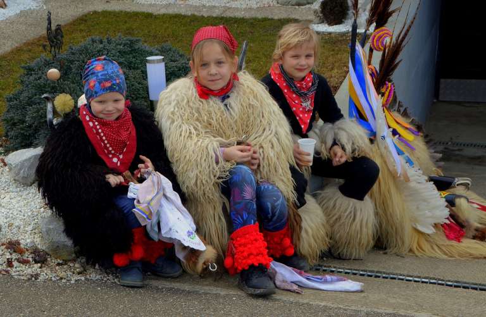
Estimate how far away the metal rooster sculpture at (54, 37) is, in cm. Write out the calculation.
Edges: (50, 11), (53, 58)
Physical size ≈ 35.0 cm
Apparent size = √((53 − 50)² + (58 − 11)²) = 47 px
Focal length ≈ 580 px
Depth = focal length × physical size / apparent size = 580 × 35.0 / 47 = 431.9 cm
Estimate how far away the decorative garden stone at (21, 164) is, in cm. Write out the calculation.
Edges: (4, 159), (39, 159)
Physical size ≈ 25.0 cm
Apparent size = 39 − 4 = 35 px
Depth = focal length × physical size / apparent size = 580 × 25.0 / 35 = 414.3 cm
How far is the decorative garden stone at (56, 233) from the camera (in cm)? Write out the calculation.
Edges: (47, 214), (69, 260)
Physical size ≈ 29.7 cm
Apparent size = √((69 − 47)² + (260 − 214)²) = 51 px
Depth = focal length × physical size / apparent size = 580 × 29.7 / 51 = 337.8 cm
